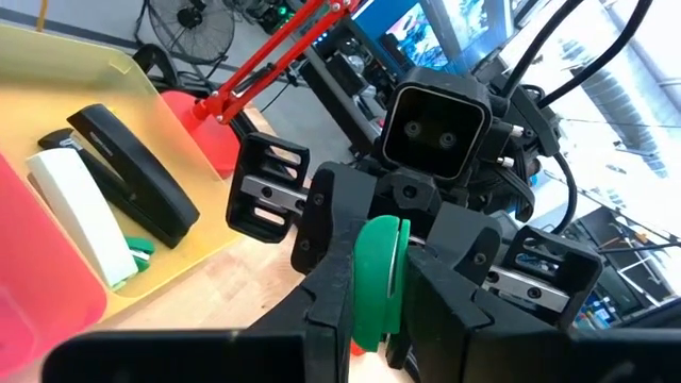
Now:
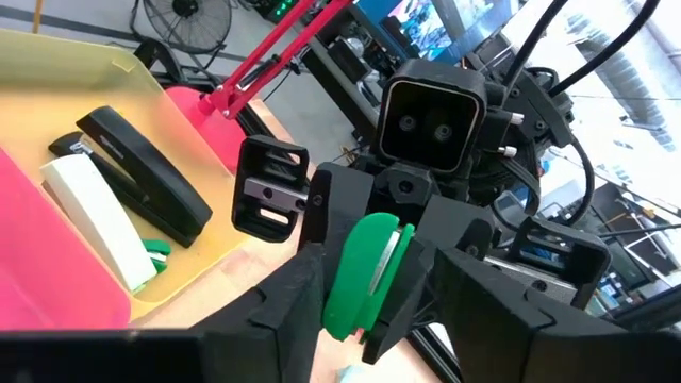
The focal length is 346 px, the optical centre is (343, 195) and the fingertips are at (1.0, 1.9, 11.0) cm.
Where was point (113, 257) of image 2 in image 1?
[94, 252]
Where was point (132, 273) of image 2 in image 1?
[112, 269]
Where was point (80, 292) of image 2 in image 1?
[55, 284]
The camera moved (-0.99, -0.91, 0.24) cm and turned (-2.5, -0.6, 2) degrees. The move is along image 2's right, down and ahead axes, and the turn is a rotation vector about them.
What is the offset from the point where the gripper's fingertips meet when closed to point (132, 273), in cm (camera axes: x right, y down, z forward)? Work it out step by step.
Match in image 1: (112, 269)
Lens distortion: small
Corrected for the turn = (112, 269) rotated by (2.5, 0.6, -2) degrees = (122, 261)
Parallax in y = 261 - 273 = -12 px
Pixels from centre = 261 - 195 = 66 px
Depth = (focal length * move down - pixels from centre * move ahead) / parallax = (346 * (-0.91) - 66 * 0.24) / (-12) = (-314.86 - 15.84) / (-12) = -330.7 / (-12) = 27.6 cm
Right of the camera ~ -17.0 cm
Down from the camera ~ 6.3 cm
From the fingertips = (right, down, depth) - fingertips = (-17.0, 6.3, 27.6) - (1.0, 1.9, 11.0) = (-18.0, 4.4, 16.6) cm
Between the fingers? no
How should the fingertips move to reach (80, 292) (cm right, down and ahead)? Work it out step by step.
Match in image 1: (55, 284)
Lens distortion: small
Corrected for the turn = (55, 284) rotated by (2.5, 0.6, -2) degrees = (67, 277)
Parallax in y = 277 - 292 = -15 px
Pixels from centre = 277 - 195 = 82 px
Depth = (focal length * move down - pixels from centre * move ahead) / parallax = (346 * (-0.91) - 82 * 0.24) / (-15) = (-314.86 - 19.68) / (-15) = -334.54 / (-15) = 22.3 cm
Right of the camera ~ -17.2 cm
Down from the camera ~ 6.3 cm
From the fingertips = (right, down, depth) - fingertips = (-17.2, 6.3, 22.3) - (1.0, 1.9, 11.0) = (-18.2, 4.4, 11.3) cm
Between the fingers? no
